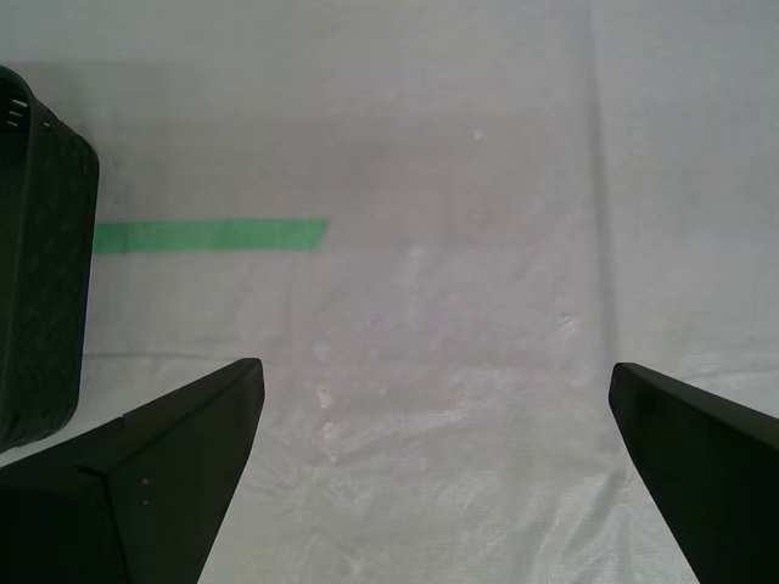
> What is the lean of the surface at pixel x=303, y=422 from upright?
roughly 90°
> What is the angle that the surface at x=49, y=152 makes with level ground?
roughly 87°
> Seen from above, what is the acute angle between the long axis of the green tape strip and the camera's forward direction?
roughly 88°
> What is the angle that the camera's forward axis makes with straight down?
roughly 7°
